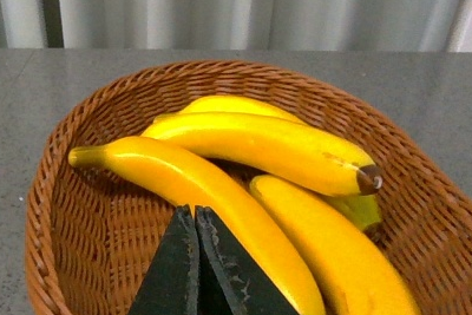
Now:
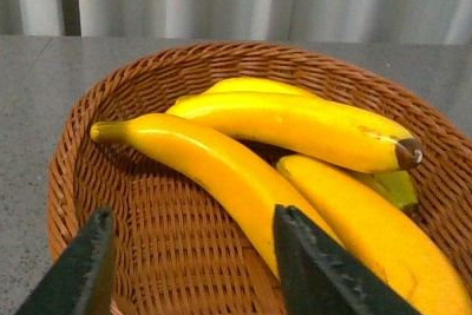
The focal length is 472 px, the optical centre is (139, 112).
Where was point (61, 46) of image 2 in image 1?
[44, 59]
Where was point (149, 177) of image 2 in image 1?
[127, 198]
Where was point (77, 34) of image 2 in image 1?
[60, 46]
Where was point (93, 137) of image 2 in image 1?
[71, 163]
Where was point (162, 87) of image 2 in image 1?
[140, 106]
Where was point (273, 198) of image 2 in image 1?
[243, 221]
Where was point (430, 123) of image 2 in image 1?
[394, 143]
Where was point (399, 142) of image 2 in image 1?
[360, 168]
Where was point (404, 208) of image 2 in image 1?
[367, 228]
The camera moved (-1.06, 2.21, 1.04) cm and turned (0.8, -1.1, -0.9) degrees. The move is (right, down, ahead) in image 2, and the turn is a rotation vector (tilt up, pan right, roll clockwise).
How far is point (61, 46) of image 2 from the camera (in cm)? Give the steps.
Match in image 1: (44, 59)
Lens distortion: small
Corrected for the turn = (44, 59) rotated by (-0.8, 1.1, 0.9) degrees = (54, 64)
Shift in y = 64 − 46 = 18 px
Pixels from centre = 64 − 112 = -48 px
Depth = (focal length × move down − pixels from centre × move ahead) / shift = (472 × 2.21 − (-48) × 1.04) / 18 = (1043.12 − (-49.92)) / 18 = 1093.04 / 18 = 60.7 cm
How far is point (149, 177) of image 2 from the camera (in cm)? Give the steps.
Match in image 1: (127, 198)
Lens distortion: small
Corrected for the turn = (127, 198) rotated by (-0.8, 1.1, 0.9) degrees = (135, 205)
Shift in y = 205 − 177 = 28 px
Pixels from centre = 205 − 112 = 93 px
Depth = (focal length × move down − pixels from centre × move ahead) / shift = (472 × 2.21 − 93 × 1.04) / 28 = (1043.12 − 96.72) / 28 = 946.4 / 28 = 33.8 cm
